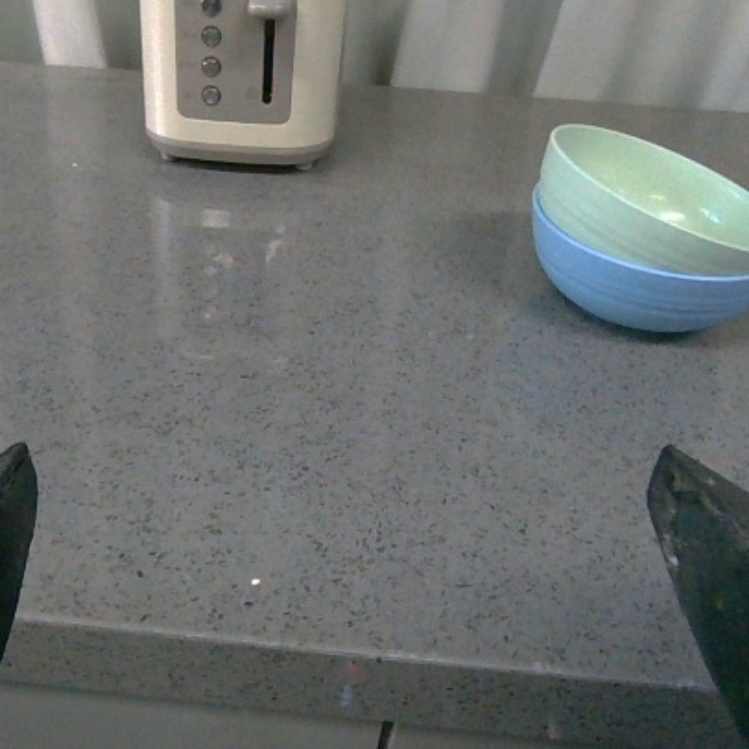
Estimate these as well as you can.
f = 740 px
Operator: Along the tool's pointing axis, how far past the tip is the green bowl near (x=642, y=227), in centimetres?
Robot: Still 24.6 centimetres.
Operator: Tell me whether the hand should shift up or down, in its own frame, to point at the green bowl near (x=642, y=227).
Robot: Shift down.
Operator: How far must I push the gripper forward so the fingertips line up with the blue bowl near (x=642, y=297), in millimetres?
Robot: 244 millimetres or so.
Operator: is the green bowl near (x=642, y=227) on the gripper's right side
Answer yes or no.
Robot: yes
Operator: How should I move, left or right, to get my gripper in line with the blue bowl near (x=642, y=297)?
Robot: Right, I think.
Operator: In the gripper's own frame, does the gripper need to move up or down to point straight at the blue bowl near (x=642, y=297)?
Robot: It's down in the gripper's frame.
